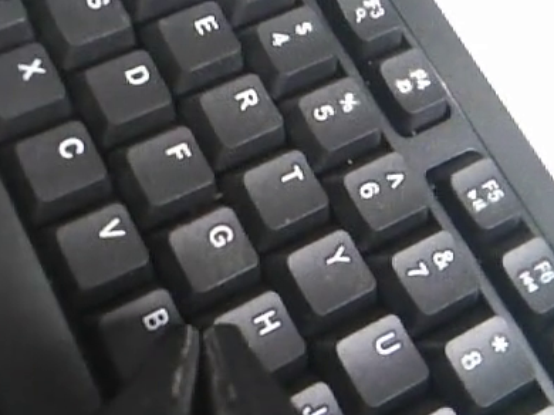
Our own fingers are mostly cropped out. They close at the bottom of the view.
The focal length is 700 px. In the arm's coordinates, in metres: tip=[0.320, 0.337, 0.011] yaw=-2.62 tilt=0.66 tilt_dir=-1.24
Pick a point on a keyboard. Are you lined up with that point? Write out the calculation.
Keyboard: pixel (165, 90)
Where the gripper would land if lowered vertically: (194, 412)
Offset right in the picture ≈ -0.007 m
Offset up in the picture ≈ 0.064 m
Picture right, in the arm's axes = (cos(yaw), sin(yaw)) = (cos(-2.62), sin(-2.62)) = (-0.867, -0.498)
Picture up, in the arm's axes = (-sin(yaw), cos(yaw)) = (0.498, -0.867)
Move = offset right × picture right + offset up × picture up = -0.007 × (-0.867, -0.498) + 0.064 × (0.498, -0.867) = (0.038, -0.052) m
Goal = tip + move = (0.320, 0.337) + (0.038, -0.052) = (0.358, 0.285) m
Distance to move = √(0.038² + (-0.052)²) = 0.064 m
Lined up (within 0.02 m)? 0.064 ≥ 0.02, so no
